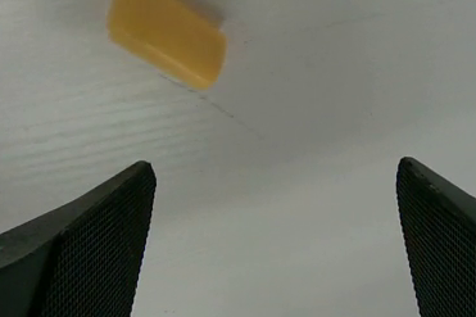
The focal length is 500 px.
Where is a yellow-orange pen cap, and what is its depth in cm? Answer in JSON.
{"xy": [167, 32], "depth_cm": 15.7}
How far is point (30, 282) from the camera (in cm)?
7.5
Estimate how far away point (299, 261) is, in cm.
30.1
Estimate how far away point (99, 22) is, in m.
0.17
